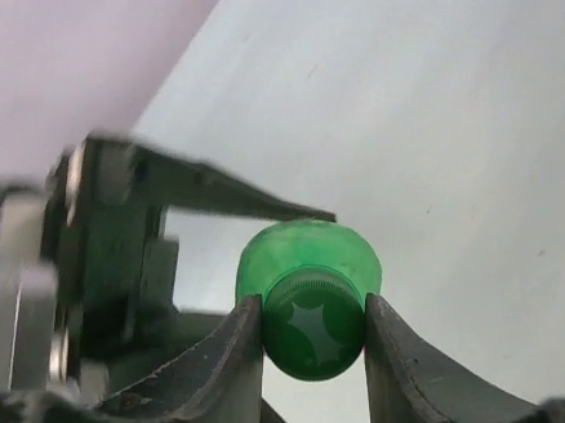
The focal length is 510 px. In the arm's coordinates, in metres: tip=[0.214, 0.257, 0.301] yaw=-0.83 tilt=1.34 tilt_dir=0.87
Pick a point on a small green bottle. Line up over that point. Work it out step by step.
Small green bottle: pixel (311, 271)
Where the gripper would land: (315, 306)
Error right in the picture ≈ -0.002 m
Error up in the picture ≈ 0.013 m
Picture right, in the arm's axes = (cos(yaw), sin(yaw)) = (cos(-0.83), sin(-0.83)) = (0.675, -0.738)
Picture up, in the arm's axes = (-sin(yaw), cos(yaw)) = (0.738, 0.675)
Move = error right × picture right + error up × picture up = -0.002 × (0.675, -0.738) + 0.013 × (0.738, 0.675) = (0.008, 0.010) m
Goal = tip + move = (0.214, 0.257) + (0.008, 0.010) = (0.222, 0.267) m
Distance to move = √(0.008² + 0.010²) = 0.013 m
Already lined up (within 0.02 m)? 0.013 < 0.02, so yes
